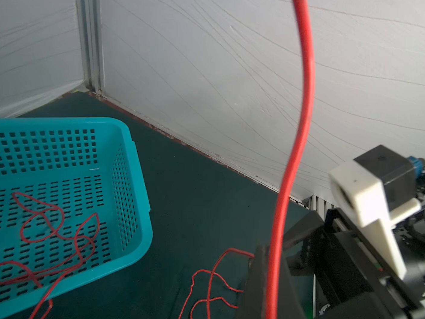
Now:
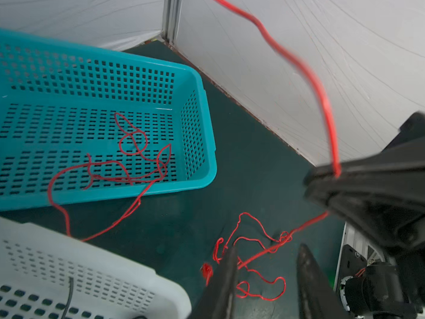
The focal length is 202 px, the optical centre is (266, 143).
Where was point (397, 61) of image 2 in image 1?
[328, 79]
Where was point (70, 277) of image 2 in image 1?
out of view
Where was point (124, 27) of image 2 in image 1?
[28, 84]
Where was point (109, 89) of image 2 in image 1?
[5, 164]
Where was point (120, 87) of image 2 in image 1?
[21, 159]
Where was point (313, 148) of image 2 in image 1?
[272, 173]
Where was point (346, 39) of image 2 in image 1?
[277, 65]
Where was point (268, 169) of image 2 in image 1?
[225, 208]
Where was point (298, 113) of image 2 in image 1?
[249, 141]
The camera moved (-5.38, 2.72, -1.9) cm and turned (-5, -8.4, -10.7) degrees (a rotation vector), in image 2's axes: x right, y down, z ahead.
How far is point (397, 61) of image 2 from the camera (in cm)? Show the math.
Match in image 1: (328, 79)
Lens distortion: small, but non-square pixels can throw off triangulation
Estimated depth ≈ 43.1 cm
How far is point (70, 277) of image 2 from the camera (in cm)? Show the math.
Match in image 1: out of view, so can't triangulate
Estimated depth ≈ 23.5 cm
